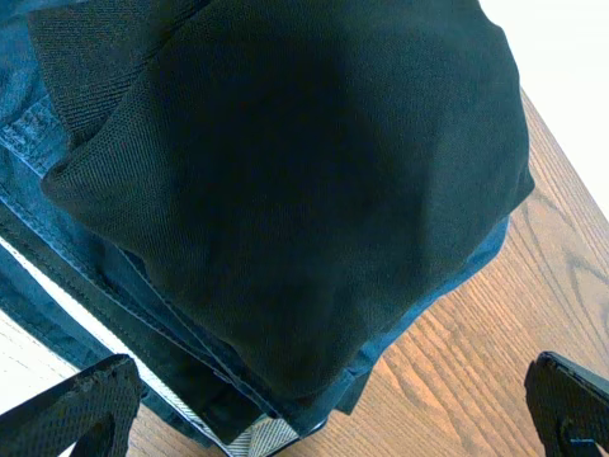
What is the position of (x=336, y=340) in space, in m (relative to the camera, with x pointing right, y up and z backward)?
(0.015, -0.052, -0.188)

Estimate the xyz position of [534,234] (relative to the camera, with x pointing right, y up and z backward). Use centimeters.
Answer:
(25.4, -0.6, -43.4)

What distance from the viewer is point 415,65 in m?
0.17

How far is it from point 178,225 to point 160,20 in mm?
68

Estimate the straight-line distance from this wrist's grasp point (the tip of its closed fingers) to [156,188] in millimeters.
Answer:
88

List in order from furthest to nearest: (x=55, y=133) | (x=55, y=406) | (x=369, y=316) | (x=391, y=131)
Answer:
1. (x=369, y=316)
2. (x=391, y=131)
3. (x=55, y=133)
4. (x=55, y=406)

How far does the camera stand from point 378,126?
17.1 cm

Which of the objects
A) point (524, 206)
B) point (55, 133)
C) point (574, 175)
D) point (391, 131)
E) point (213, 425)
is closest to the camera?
point (55, 133)

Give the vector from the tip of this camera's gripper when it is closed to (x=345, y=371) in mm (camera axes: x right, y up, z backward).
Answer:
(16, -41, -121)

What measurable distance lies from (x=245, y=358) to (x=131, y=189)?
0.279 feet

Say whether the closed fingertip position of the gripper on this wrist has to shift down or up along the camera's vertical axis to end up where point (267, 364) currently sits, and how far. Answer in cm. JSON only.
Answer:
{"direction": "down", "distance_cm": 2.5}

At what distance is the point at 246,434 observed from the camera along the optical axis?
243 mm

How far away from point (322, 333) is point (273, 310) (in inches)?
1.05

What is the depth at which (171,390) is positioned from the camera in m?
0.21

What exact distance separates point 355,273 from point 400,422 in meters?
0.20

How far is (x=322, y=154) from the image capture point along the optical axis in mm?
167

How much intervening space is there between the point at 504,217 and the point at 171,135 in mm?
185

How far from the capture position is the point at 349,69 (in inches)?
6.25

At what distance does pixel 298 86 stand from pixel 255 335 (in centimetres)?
10.2

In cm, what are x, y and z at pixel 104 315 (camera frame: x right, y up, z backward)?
(-8.5, -3.7, -18.3)

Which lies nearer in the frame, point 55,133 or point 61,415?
point 61,415

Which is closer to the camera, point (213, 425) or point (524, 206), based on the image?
point (213, 425)

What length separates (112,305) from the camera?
18.1 cm

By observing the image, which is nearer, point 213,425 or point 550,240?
point 213,425

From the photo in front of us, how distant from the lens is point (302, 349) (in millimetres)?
182

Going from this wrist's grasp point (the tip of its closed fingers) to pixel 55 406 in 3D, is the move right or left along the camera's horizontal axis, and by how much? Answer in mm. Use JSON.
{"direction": "left", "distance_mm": 47}

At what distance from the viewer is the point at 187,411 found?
0.23 meters
